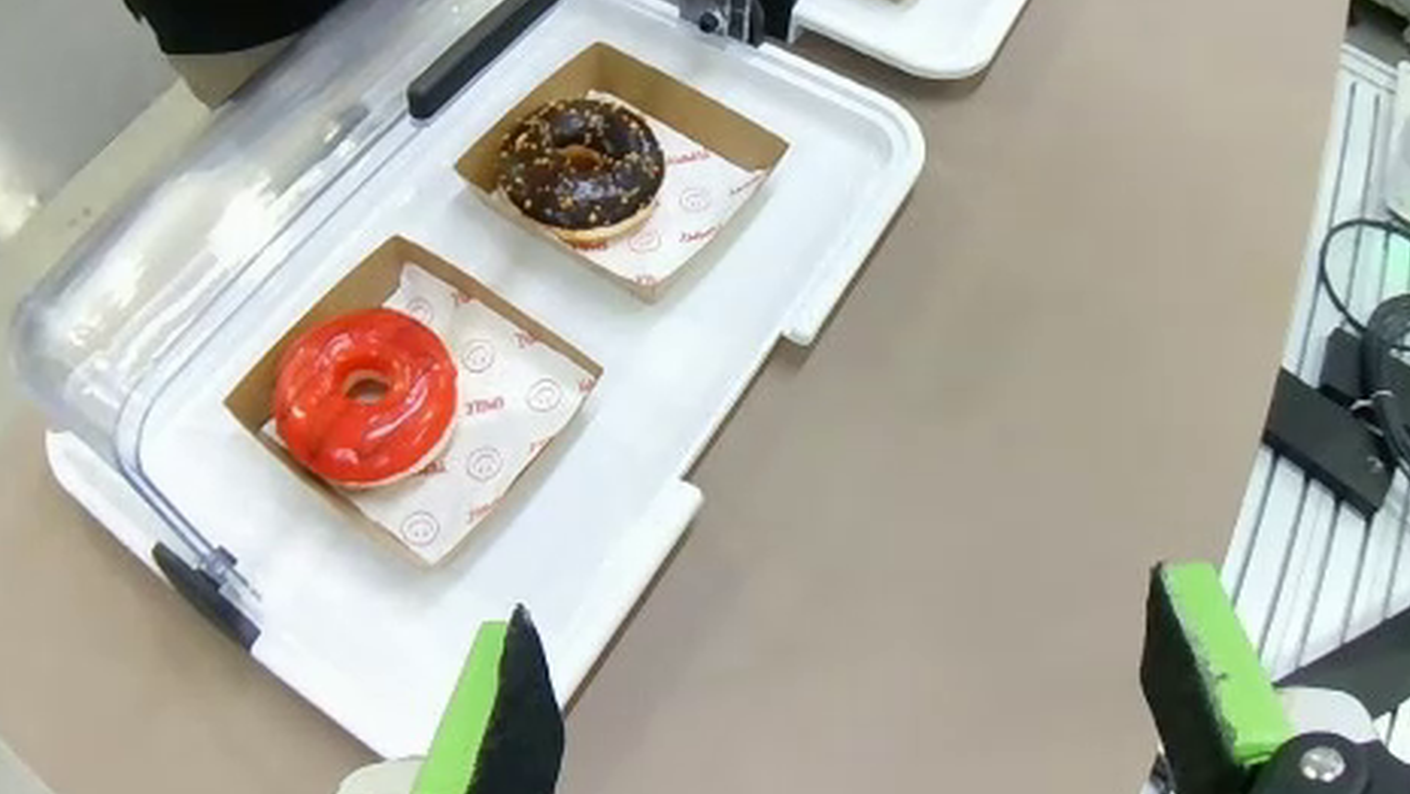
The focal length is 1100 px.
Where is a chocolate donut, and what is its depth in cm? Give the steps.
Pixel: (583, 165)
Edge pixels: (513, 132), (652, 201)
Span in pixels = √((652 - 513)² + (201 - 132)²) = 155 px
Actual span ≈ 8.8 cm
Distance = focal length · actual span / span in pixels = 1100 · 8.8 / 155 = 62.5 cm
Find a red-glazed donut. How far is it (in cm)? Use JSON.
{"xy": [368, 383], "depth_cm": 50.9}
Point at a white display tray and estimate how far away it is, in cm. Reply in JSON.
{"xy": [368, 628], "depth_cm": 46.2}
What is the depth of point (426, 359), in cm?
51.5
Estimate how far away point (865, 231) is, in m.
0.59
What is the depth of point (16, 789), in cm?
109.1
